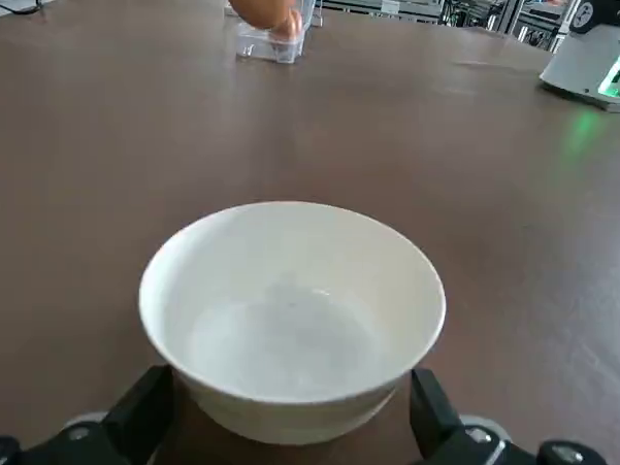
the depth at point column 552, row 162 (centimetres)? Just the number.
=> 43.8
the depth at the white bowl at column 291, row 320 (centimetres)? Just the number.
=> 19.0
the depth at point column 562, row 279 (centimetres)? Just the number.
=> 26.4
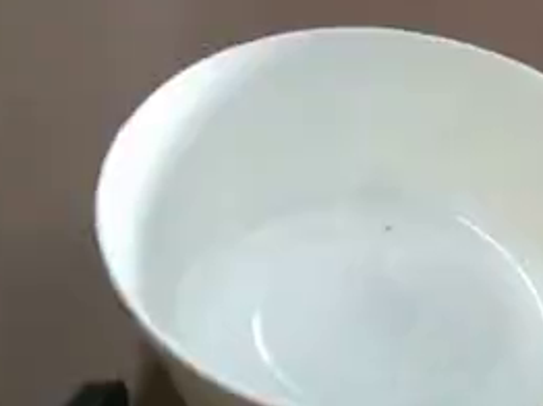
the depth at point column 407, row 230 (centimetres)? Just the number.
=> 20.2
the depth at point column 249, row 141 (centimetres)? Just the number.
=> 19.4
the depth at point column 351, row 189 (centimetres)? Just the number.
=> 20.5
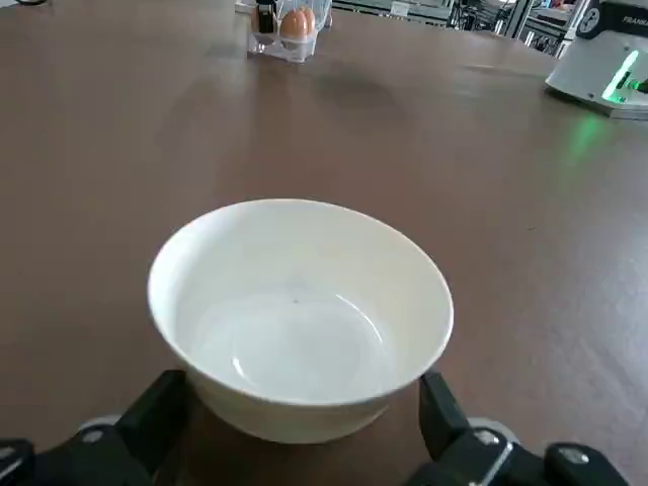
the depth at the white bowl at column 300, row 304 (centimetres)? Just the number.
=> 19.8
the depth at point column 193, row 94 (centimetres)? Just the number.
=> 44.4
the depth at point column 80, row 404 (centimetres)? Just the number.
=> 15.3
